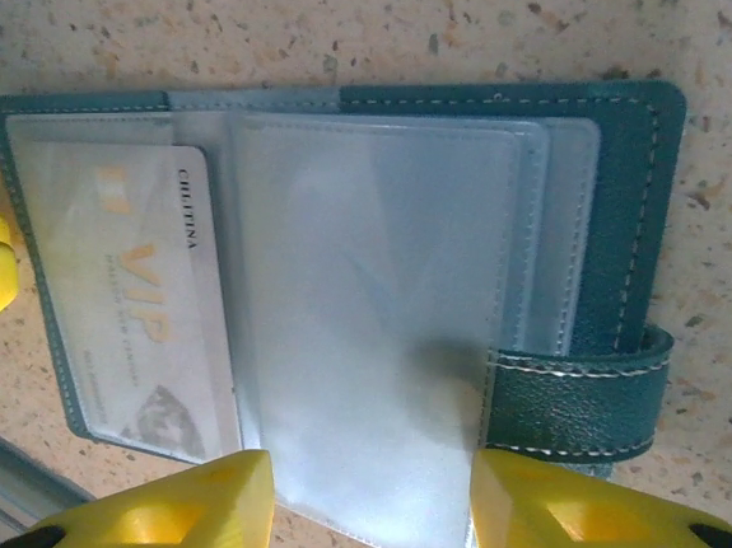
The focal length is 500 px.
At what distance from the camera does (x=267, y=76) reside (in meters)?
0.104

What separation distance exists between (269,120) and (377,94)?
0.022 meters

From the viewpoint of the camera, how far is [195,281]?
0.388 ft

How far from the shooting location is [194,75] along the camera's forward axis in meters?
0.111

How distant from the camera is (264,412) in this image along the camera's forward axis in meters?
0.123

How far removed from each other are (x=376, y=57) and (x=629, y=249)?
0.057 metres

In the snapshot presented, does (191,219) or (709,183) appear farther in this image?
(191,219)

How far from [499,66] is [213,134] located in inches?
2.31

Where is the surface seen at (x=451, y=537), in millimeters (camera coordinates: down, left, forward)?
(57, -18, 106)

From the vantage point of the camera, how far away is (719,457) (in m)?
0.095

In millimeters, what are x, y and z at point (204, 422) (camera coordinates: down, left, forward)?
(41, 44, 135)

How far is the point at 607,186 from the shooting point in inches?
3.23

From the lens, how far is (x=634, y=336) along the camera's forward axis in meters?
0.089

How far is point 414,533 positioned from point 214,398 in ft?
0.198

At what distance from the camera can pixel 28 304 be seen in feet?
0.539

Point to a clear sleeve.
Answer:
(373, 296)

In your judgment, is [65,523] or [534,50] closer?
[65,523]
